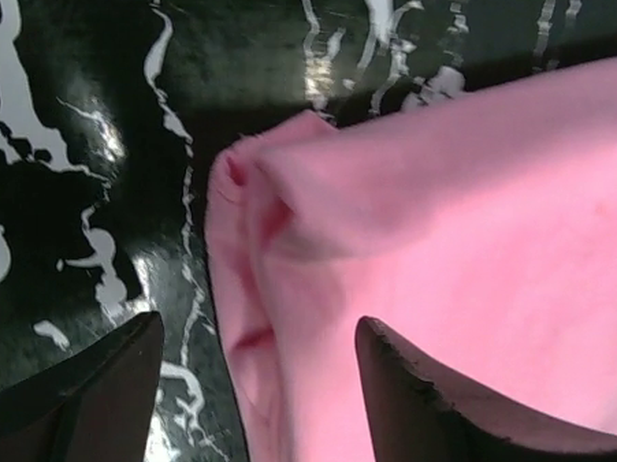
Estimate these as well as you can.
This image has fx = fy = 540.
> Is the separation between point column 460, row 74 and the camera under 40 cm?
yes
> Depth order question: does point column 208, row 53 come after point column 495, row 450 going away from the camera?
yes
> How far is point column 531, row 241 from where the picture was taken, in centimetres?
18.0
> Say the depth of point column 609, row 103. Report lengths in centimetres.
18.1
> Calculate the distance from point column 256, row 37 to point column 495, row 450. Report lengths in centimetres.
11.4
